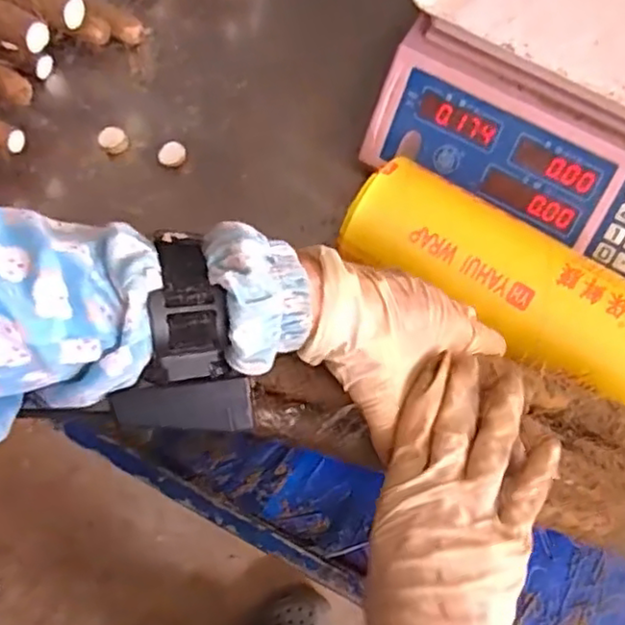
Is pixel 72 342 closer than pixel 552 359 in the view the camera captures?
Yes

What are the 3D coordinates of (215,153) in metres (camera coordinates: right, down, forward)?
(-0.083, -0.139, 0.628)

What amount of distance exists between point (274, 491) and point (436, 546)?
6.06 inches

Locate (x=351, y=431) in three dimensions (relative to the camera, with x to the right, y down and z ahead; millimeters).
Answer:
(24, 72, 394)

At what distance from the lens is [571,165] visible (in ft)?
1.685

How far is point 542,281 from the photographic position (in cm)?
45.1

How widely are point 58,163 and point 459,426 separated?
0.468 meters

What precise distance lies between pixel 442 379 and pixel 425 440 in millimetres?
35

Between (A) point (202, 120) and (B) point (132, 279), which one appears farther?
(A) point (202, 120)

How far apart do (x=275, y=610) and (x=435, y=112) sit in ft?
3.132

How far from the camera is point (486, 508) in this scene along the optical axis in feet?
1.084

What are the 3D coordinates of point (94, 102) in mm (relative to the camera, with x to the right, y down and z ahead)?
(-196, -190, 667)

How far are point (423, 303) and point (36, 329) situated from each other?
0.638 ft

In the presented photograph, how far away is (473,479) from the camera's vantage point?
334 millimetres

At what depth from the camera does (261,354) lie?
0.329 m

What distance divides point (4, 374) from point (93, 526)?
3.698 ft

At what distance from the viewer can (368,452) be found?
40.3 centimetres

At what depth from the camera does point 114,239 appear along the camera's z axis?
12.56 inches

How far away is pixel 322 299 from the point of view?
341mm

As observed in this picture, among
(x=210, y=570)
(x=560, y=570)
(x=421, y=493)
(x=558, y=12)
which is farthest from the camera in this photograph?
(x=210, y=570)

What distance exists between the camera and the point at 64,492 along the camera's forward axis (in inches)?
52.16

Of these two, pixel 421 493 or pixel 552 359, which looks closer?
pixel 421 493

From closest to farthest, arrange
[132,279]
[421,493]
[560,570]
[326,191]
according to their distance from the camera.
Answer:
[132,279]
[421,493]
[560,570]
[326,191]
